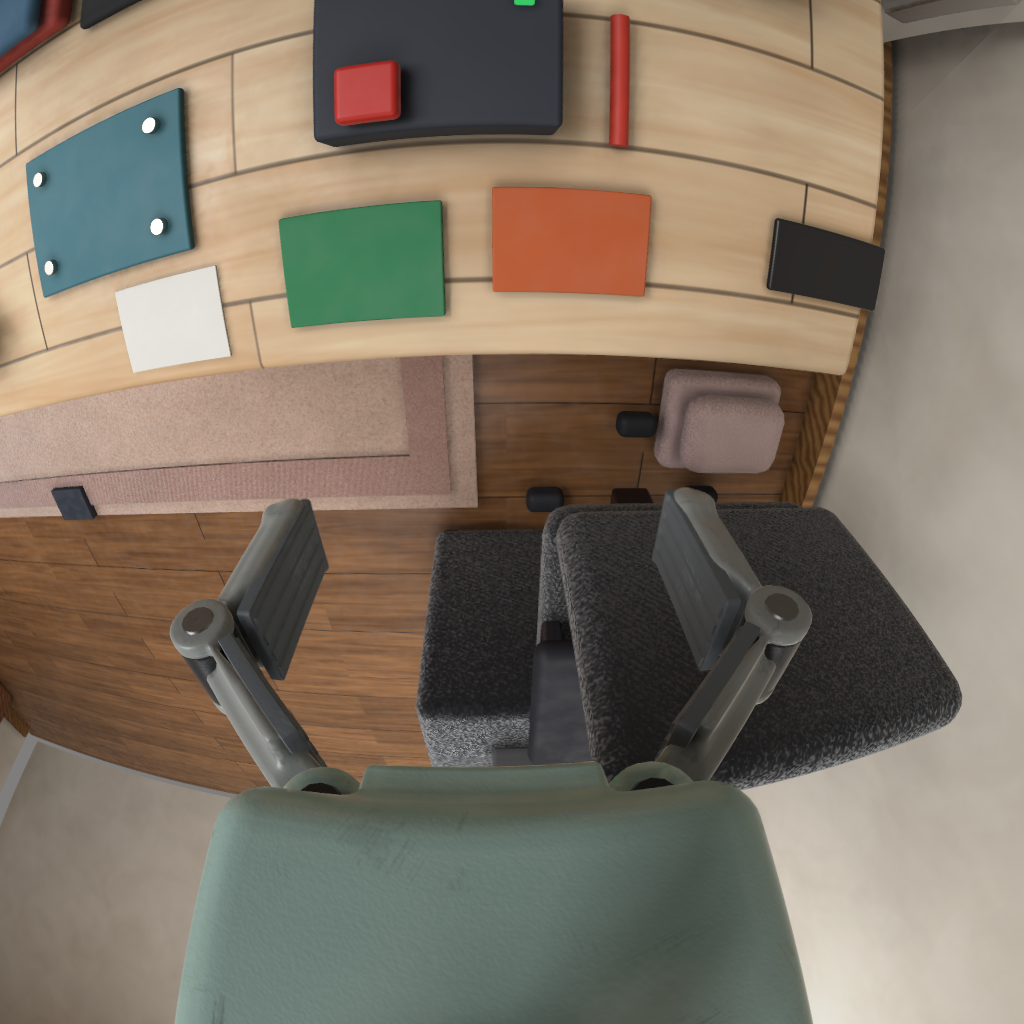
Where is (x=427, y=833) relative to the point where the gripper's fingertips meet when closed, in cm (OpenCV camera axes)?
(-0.3, 3.1, -9.0)

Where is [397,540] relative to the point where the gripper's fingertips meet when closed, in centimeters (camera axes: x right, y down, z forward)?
(-33.4, 8.0, 130.6)

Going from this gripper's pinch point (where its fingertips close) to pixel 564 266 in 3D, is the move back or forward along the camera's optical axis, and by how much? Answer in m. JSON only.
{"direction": "forward", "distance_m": 0.234}

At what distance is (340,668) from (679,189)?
1.89 meters

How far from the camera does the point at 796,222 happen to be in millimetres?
341

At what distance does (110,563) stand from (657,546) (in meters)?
2.09

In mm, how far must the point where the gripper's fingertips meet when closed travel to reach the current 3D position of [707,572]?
60

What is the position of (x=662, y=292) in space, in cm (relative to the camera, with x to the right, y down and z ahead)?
(13.2, -19.2, 39.0)

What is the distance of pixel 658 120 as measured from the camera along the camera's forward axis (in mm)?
302

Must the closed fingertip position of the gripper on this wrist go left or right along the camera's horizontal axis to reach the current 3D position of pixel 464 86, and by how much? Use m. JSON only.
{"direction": "left", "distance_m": 0.026}

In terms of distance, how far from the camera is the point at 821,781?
1125 mm

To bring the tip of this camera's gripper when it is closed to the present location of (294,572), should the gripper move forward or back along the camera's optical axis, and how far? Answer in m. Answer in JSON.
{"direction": "back", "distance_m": 0.022}

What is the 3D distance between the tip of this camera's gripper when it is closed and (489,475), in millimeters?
1196

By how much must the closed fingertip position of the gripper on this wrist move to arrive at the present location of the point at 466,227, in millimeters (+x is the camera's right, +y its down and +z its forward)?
(-30, -236, 219)

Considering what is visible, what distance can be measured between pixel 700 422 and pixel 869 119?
0.82m

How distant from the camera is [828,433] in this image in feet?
3.74

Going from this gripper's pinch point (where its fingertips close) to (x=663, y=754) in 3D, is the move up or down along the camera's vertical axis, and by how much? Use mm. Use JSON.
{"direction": "down", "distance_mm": 37}

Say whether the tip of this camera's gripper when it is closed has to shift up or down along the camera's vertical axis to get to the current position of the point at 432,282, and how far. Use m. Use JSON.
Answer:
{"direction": "up", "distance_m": 0.194}

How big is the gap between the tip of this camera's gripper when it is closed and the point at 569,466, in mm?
1201

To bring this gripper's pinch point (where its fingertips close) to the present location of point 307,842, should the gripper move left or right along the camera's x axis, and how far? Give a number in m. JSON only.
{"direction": "left", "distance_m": 0.016}
